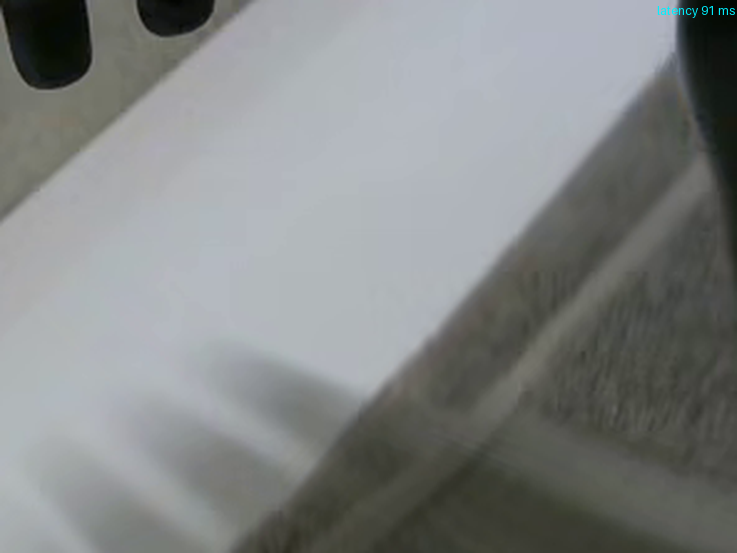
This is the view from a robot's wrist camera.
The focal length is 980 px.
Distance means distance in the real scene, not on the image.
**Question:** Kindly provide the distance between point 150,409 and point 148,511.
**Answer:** roughly 4.8 cm

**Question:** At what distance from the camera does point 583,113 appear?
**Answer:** roughly 29.2 cm

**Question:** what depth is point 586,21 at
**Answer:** roughly 34.2 cm

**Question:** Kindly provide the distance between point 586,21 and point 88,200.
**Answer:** roughly 26.4 cm

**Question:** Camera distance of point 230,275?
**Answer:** roughly 32.8 cm

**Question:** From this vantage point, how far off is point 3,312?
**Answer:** roughly 42.8 cm

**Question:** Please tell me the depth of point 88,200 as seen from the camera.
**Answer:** roughly 49.5 cm

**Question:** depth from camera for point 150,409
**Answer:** roughly 28.2 cm

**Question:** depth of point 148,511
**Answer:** roughly 23.9 cm

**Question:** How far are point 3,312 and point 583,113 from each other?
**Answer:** roughly 26.8 cm

